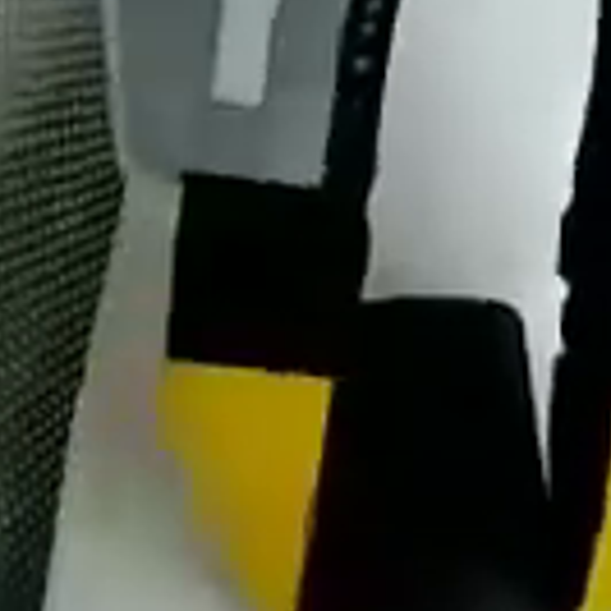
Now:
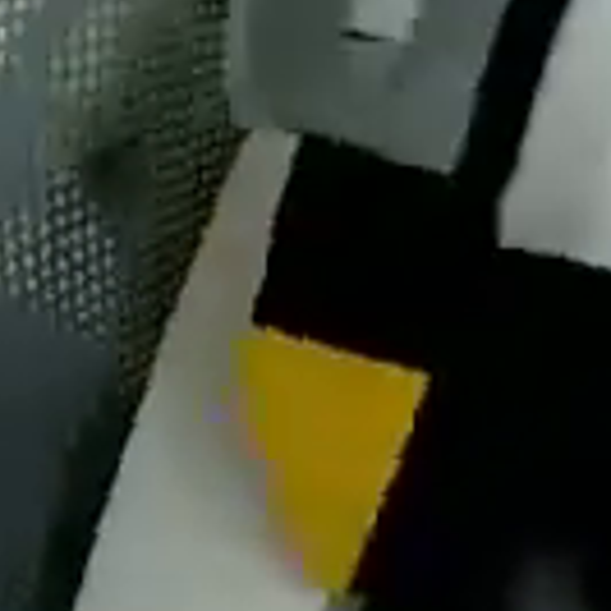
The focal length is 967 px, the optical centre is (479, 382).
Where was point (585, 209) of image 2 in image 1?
[433, 259]
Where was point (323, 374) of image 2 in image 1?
[240, 390]
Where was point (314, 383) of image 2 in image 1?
[234, 399]
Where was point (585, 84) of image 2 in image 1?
[413, 150]
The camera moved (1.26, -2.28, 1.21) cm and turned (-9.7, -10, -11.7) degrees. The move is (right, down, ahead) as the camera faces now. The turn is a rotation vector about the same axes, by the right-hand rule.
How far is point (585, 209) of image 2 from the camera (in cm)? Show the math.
Same point in image 1: (433, 259)
Lens distortion: small
Without the rotation = (433, 259) rotated by (9.7, 10, 11.7) degrees = (648, 97)
Disparity in y = 97 - 209 = -112 px
Pixels from centre = 97 - 382 = -285 px
Depth = (focal length * move down - pixels from centre * move ahead) / disparity = (967 * (-2.28) - (-285) * 1.21) / (-112) = (-2204.76 - (-344.85)) / (-112) = -1859.91 / (-112) = 16.6 cm
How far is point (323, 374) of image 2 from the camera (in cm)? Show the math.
Same point in image 1: (240, 390)
Lens distortion: small
Without the rotation = (240, 390) rotated by (9.7, 10, 11.7) degrees = (430, 196)
Disparity in y = 196 - 374 = -178 px
Pixels from centre = 196 - 382 = -186 px
Depth = (focal length * move down - pixels from centre * move ahead) / disparity = (967 * (-2.28) - (-186) * 1.21) / (-178) = (-2204.76 - (-225.06)) / (-178) = -1979.7 / (-178) = 11.1 cm
